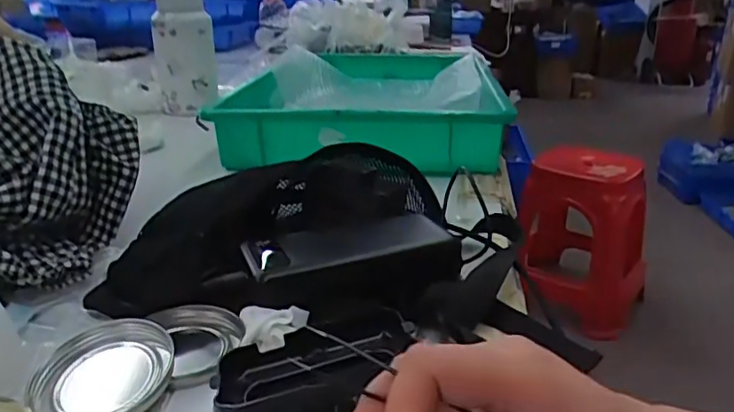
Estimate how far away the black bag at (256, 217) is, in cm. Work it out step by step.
Edges: (93, 288), (455, 278)
True span ≈ 28.6 cm
Apparent span = √((455 − 93)² + (288 − 278)²) = 362 px
Focal length ≈ 590 px
Distance from the camera = focal length × true span ÷ apparent span = 590 × 28.6 ÷ 362 = 46.6 cm
